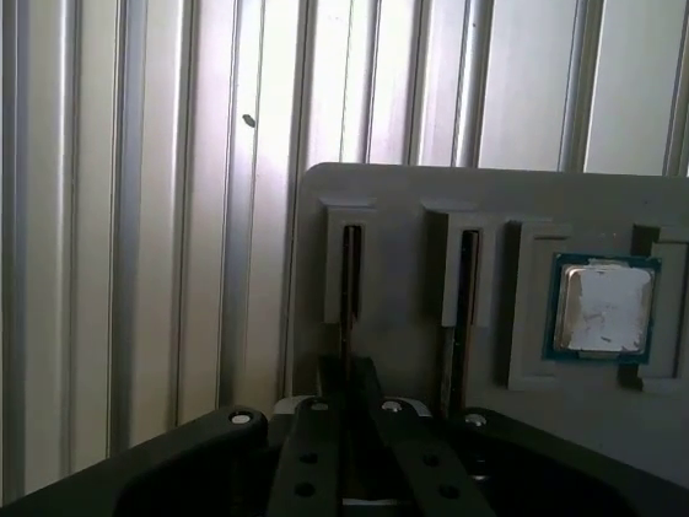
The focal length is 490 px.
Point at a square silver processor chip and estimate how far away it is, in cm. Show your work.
Pixel: (604, 301)
Opposite edges: (599, 356), (608, 260)
Size in pixels = √((608 - 599)² + (356 - 260)²) = 96 px
True size ≈ 3.3 cm
Distance = focal length × true size / size in pixels = 490 × 3.3 / 96 = 16.8 cm
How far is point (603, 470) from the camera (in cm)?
8.6
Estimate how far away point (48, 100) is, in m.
0.165
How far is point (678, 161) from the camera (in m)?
0.173
